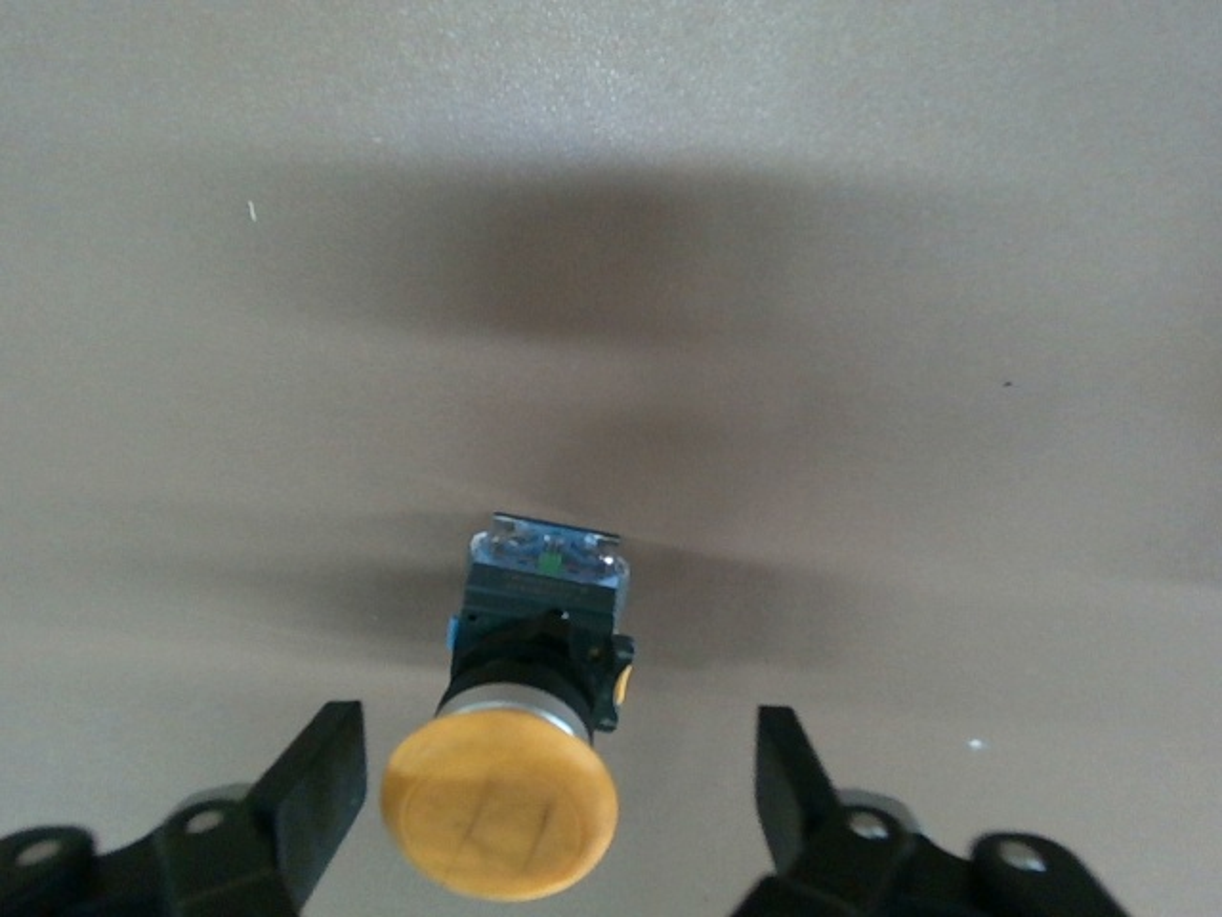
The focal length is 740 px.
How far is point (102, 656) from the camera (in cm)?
20.1
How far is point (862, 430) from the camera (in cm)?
17.4
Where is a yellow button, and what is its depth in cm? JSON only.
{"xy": [499, 803], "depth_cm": 11.4}
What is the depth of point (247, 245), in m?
0.160
